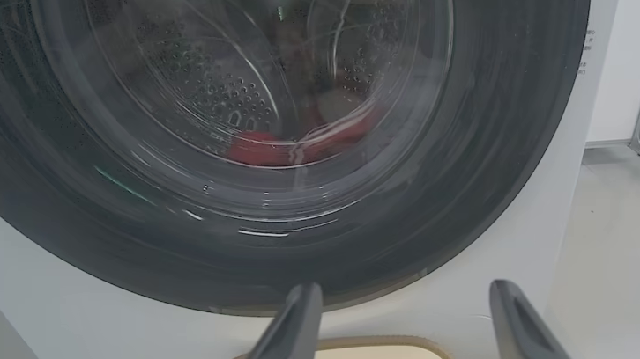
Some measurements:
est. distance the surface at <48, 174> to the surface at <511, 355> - 356 millimetres
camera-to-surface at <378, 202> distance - 370 millimetres
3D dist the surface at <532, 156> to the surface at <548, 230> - 135 millimetres
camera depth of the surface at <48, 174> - 346 millimetres
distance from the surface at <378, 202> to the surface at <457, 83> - 116 millimetres
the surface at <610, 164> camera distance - 1030 millimetres
